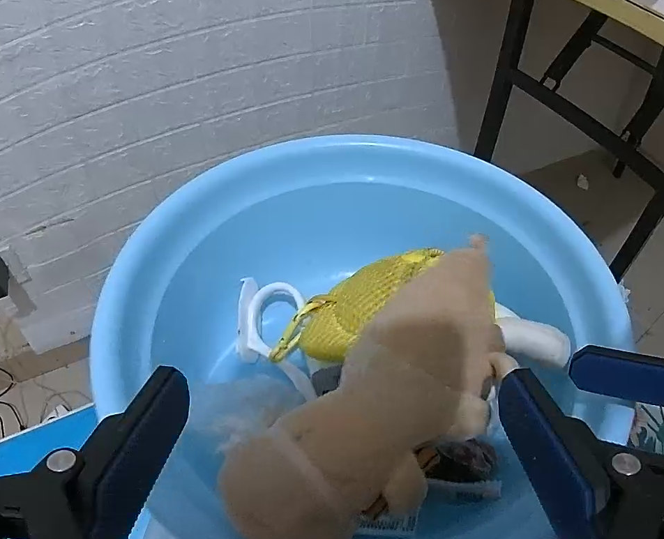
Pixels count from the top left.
- Which of point 498,470 and point 339,484 is at the greater distance from the camera?
- Point 498,470
- Depth ordering question: point 473,423 in front of point 423,519 relative to the camera?
- Yes
- Camera distance of point 137,380?
- About 164 millimetres
